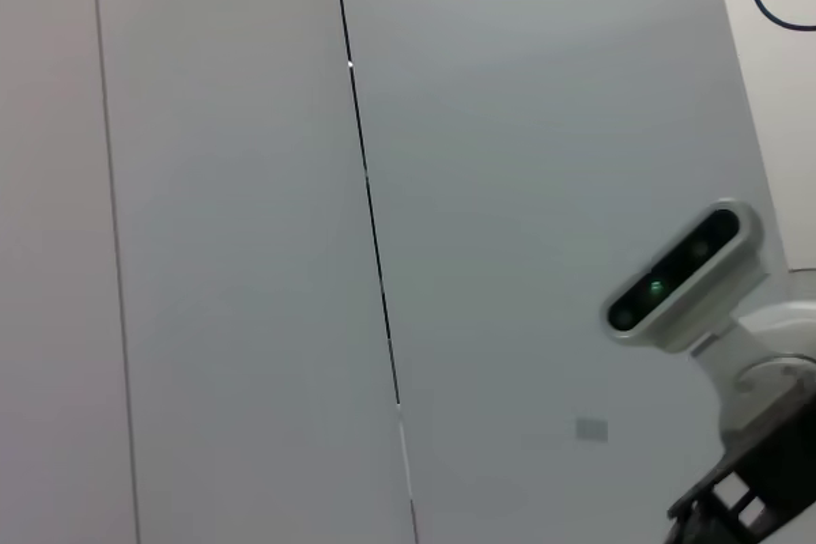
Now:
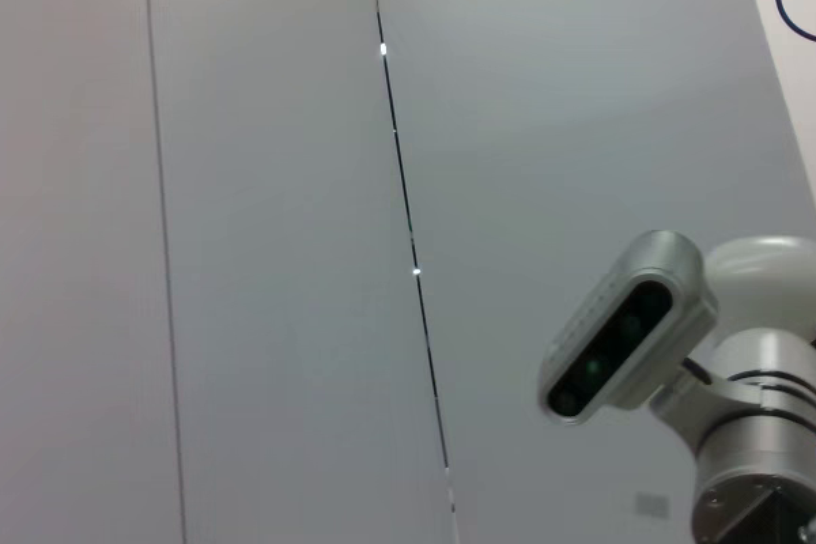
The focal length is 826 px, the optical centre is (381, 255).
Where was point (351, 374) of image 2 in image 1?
[303, 308]
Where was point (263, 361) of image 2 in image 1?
[214, 292]
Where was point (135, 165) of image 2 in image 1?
[80, 94]
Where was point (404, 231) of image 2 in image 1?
[358, 170]
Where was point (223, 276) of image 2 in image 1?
[173, 208]
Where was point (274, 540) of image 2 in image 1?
[225, 464]
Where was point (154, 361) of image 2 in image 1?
[103, 290]
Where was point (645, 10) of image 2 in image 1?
out of view
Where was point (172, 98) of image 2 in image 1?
[118, 27]
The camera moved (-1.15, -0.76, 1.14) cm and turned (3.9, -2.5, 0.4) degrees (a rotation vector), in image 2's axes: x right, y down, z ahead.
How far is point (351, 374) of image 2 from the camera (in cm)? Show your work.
Same point in image 1: (303, 308)
Lens distortion: small
Corrected for the turn = (303, 308) rotated by (-3.9, 2.5, -0.4) degrees = (339, 365)
Disparity in x = 339 - 351 = -12 px
Pixels from centre = 339 - 381 = -42 px
Depth = (focal length * move right - pixels from centre * move ahead) / disparity = (826 * (-1.15) - (-42) * 1.14) / (-12) = (-949.9 - (-47.88)) / (-12) = -902.02 / (-12) = 75.2 cm
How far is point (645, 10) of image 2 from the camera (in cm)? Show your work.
Same point in image 1: out of view, so can't triangulate
Estimated depth ≈ 85.7 cm
